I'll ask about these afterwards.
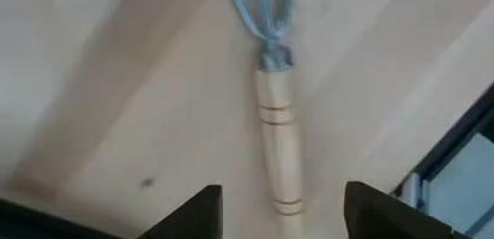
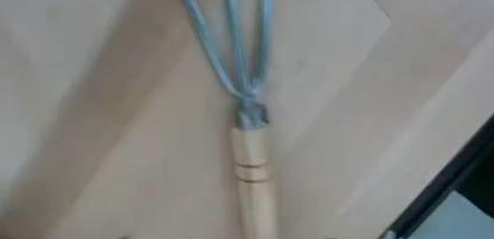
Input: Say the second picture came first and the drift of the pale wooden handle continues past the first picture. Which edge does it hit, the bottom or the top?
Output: the top
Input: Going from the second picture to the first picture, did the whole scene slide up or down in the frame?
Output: up
